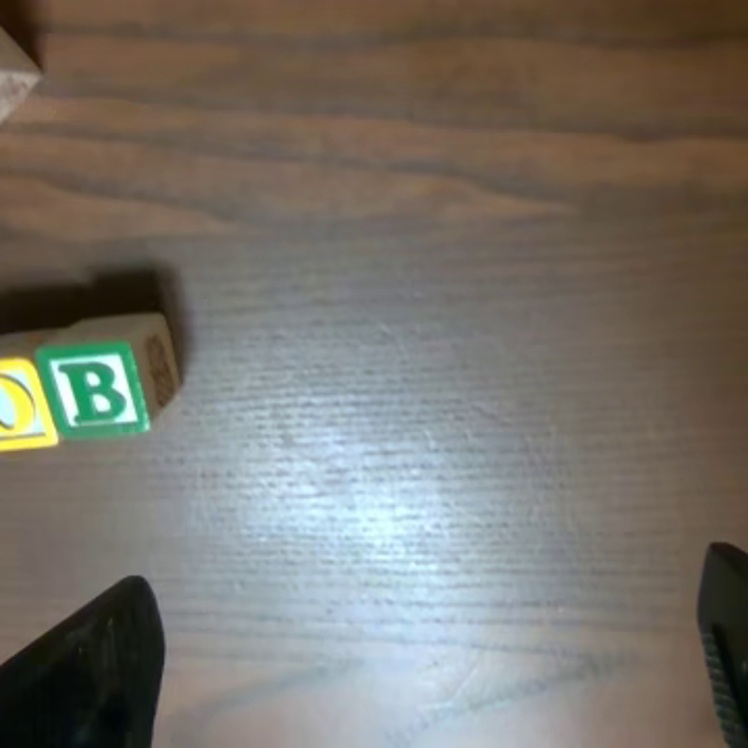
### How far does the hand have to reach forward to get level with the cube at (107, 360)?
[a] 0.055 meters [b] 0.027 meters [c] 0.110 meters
c

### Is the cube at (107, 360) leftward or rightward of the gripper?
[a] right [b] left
b

